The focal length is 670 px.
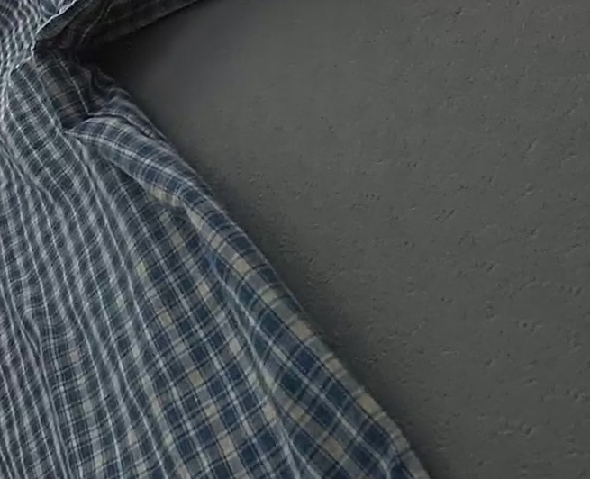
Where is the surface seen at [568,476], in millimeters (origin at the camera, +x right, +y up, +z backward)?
(56, -46, -122)

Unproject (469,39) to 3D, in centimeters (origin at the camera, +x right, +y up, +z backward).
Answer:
(4.6, 5.5, -17.2)

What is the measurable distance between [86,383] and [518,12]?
0.18m

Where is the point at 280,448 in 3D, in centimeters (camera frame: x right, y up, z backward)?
(-0.4, -5.4, -16.7)

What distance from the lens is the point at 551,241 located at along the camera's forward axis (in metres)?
0.14

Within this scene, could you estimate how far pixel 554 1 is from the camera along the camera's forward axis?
0.16 m

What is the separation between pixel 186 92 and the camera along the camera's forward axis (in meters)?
0.24

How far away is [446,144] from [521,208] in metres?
0.03

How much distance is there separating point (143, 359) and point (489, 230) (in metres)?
0.12

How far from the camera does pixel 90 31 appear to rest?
268 mm

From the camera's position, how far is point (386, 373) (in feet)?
0.52

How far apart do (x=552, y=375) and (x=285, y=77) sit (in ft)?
0.41

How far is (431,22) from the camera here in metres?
0.18

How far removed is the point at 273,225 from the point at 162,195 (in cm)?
3.6

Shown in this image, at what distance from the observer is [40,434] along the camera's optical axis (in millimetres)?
242

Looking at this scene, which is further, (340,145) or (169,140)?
(169,140)

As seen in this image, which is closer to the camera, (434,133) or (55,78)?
(434,133)

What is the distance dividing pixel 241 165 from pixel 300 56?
40mm

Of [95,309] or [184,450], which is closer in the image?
[184,450]

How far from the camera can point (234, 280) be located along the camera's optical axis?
0.18 m

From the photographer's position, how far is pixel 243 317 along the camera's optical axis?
0.18 metres

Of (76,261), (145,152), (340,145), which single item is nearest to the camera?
(340,145)

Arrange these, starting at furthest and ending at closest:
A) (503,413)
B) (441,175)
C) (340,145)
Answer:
(340,145), (441,175), (503,413)
